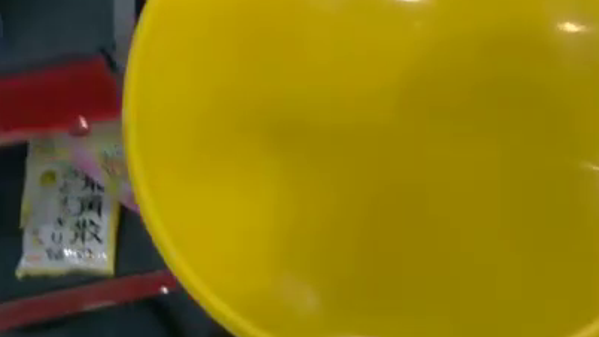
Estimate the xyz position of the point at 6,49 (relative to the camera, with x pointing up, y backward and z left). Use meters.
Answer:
(0.069, -0.306, 0.169)

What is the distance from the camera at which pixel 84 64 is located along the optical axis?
0.301 metres

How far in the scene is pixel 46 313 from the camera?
28.18 inches

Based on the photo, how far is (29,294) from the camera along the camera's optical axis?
70.3cm

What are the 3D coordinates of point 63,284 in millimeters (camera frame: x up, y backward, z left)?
(-159, -700, 320)

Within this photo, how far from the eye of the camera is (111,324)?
43.33 inches

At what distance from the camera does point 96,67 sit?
302 mm

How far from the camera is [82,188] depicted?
72.6cm

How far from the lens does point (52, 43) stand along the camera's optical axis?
30.5 cm

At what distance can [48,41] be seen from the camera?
1.005 ft

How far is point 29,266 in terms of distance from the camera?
2.279 feet
